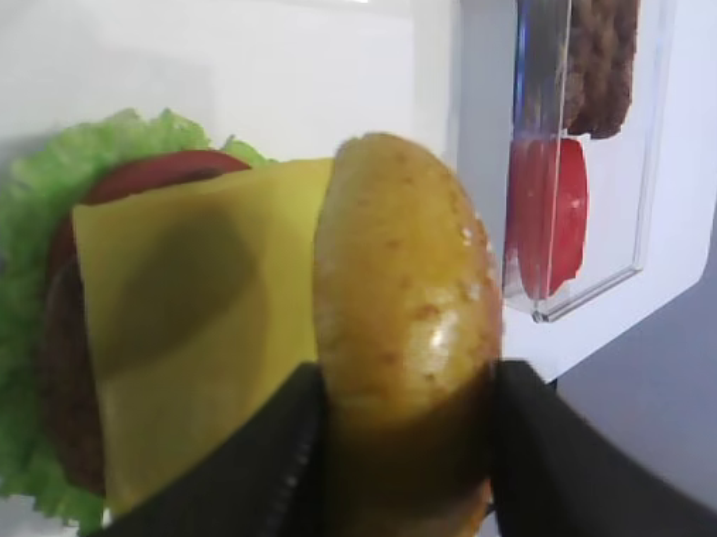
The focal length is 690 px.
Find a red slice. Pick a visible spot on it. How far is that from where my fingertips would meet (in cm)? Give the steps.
Where the fingertips would meet: pixel (410, 436), depth ~ 12.1 cm
Red slice: pixel (549, 202), depth ~ 32.2 cm
Forward = object depth - fingertip depth = 32.2 - 12.1 = 20.1 cm
Right of the fingertips ~ 6.6 cm
Down from the fingertips ~ -6.2 cm
Distance = sqrt(forward**2 + right**2 + down**2) = sqrt(20.1**2 + 6.6**2 + (-6.2)**2) = 22.0 cm
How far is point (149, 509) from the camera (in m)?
0.073
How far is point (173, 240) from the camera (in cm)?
15.9
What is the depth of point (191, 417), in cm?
15.6
